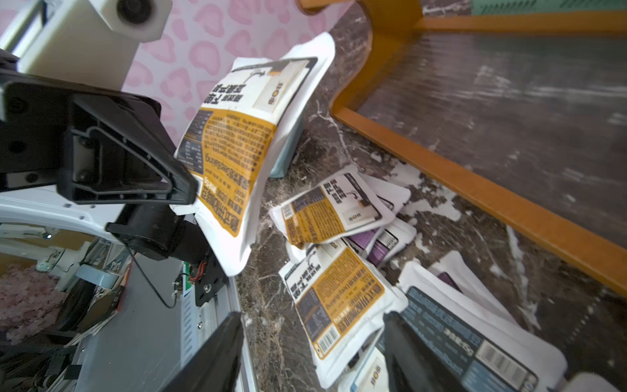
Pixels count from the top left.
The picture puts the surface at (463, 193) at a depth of 19.3 cm.
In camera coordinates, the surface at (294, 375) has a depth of 22.9 cm.
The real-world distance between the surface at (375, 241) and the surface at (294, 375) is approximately 15.3 cm.
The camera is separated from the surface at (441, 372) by 6.3 cm.
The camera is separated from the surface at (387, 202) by 23.7 cm.
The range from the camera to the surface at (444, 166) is 21.3 cm.
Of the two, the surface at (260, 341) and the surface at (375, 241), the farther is the surface at (260, 341).
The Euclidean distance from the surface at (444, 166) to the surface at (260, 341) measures 27.6 cm.
